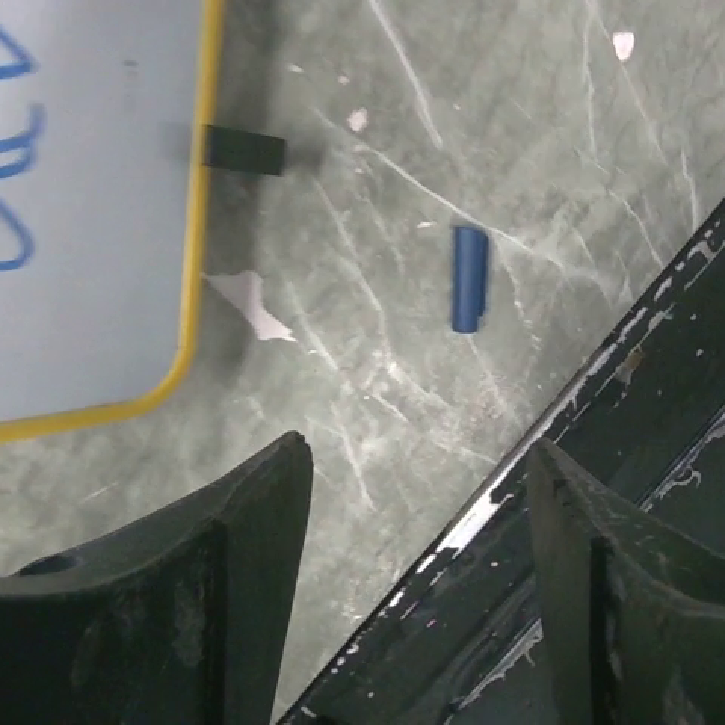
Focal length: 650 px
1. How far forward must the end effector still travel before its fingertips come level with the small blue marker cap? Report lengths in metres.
0.118m
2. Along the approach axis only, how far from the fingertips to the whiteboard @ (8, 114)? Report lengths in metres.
0.077m
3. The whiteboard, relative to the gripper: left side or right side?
Left
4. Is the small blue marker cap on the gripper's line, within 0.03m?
No
